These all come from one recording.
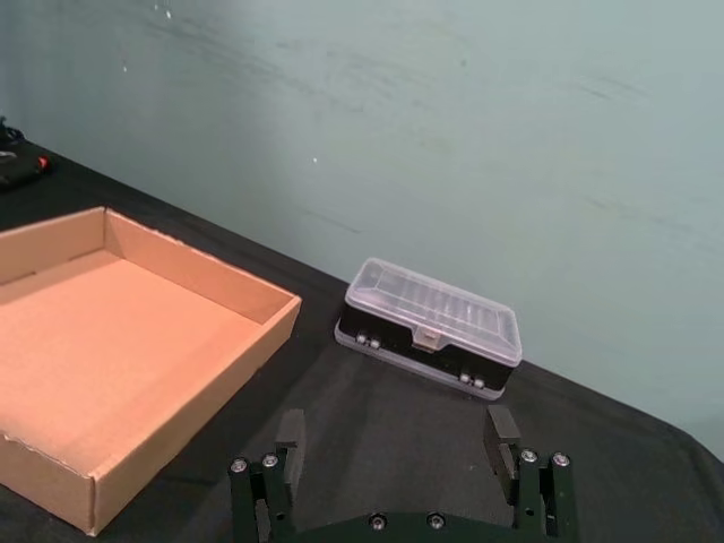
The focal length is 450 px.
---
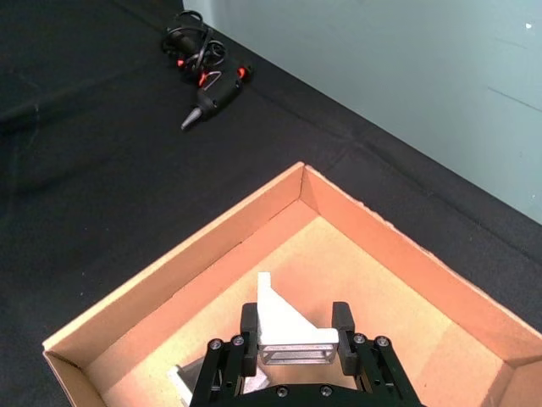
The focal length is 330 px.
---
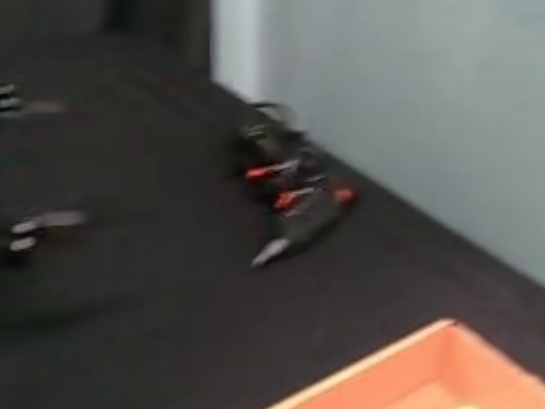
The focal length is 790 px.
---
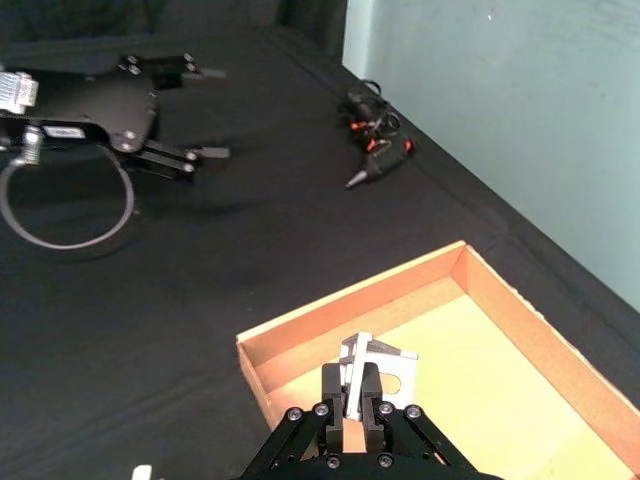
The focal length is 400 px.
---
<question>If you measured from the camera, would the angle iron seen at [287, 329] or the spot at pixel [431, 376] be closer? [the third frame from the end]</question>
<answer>The angle iron seen at [287, 329].</answer>
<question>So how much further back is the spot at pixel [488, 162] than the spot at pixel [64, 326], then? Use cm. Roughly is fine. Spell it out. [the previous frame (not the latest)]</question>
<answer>Forty-four centimetres.</answer>
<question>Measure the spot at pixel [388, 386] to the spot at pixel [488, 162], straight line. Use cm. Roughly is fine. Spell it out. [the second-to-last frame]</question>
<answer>Fifty-four centimetres.</answer>
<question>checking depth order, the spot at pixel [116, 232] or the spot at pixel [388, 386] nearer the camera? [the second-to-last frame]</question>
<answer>The spot at pixel [388, 386].</answer>
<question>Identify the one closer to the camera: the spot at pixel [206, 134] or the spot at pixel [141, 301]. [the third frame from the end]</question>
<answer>The spot at pixel [141, 301].</answer>
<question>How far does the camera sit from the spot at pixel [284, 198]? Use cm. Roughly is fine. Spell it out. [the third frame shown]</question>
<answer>Fifty-seven centimetres.</answer>
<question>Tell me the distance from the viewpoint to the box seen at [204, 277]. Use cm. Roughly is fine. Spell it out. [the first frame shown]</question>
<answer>Thirty-eight centimetres.</answer>
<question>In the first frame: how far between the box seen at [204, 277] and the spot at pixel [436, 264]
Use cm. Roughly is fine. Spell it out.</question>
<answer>Forty-four centimetres.</answer>
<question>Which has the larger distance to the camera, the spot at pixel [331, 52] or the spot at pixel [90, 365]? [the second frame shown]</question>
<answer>The spot at pixel [331, 52].</answer>
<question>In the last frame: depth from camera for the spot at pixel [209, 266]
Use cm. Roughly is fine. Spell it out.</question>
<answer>Thirty-three centimetres.</answer>
